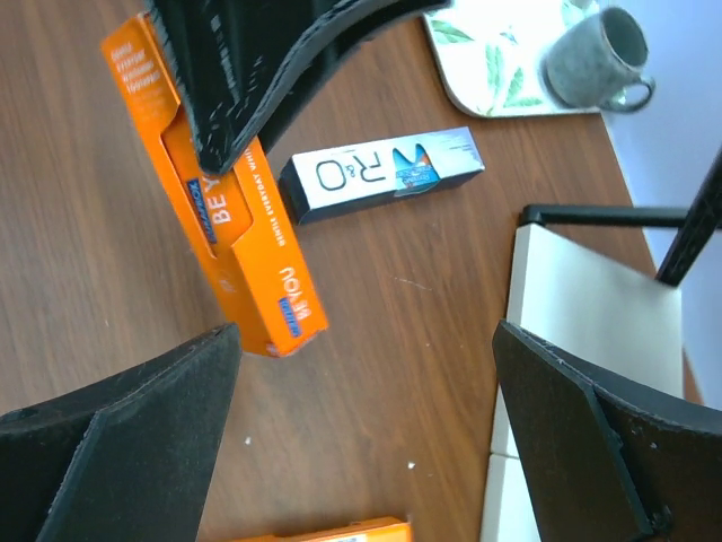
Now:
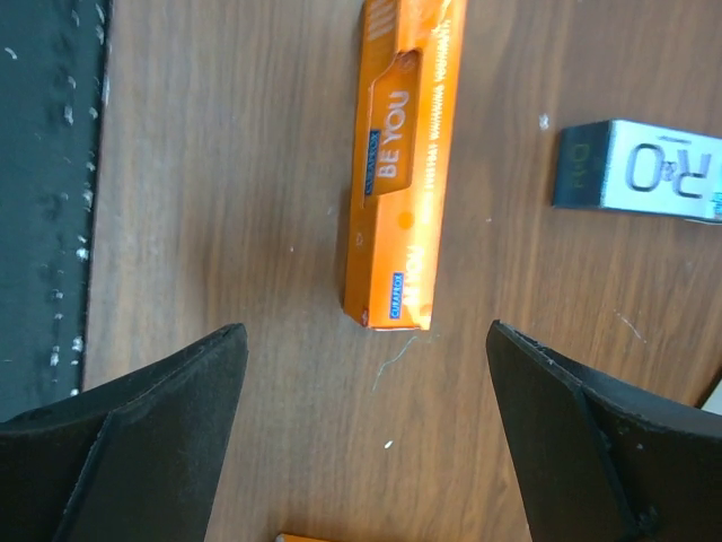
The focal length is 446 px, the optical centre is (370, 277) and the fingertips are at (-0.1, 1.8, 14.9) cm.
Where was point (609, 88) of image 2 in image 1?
[303, 139]
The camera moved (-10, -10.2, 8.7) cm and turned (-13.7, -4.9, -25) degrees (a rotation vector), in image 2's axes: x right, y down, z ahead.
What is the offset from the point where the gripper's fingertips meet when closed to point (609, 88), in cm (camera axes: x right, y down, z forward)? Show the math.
In image 1: (303, 139)
Lens distortion: small
Corrected for the turn = (303, 139) rotated by (13.7, 4.9, 25) degrees = (431, 5)
Parallax in x = 431 - 609 = -178 px
Pixels from centre = 431 - 370 = 61 px
Depth = (focal length × move right - pixels from centre × move ahead) / parallax = (446 × (-10) - 61 × 8.7) / (-178) = (-4460 - 530.7) / (-178) = -4990.7 / (-178) = 28.0 cm
Right of the camera ≈ 15.3 cm
Down from the camera ≈ -12.1 cm
From the fingertips = (right, down, depth) - fingertips = (15.3, -12.1, 28.0) - (-0.1, 1.8, 14.9) = (15.4, -13.9, 13.1) cm
Between the fingers? no
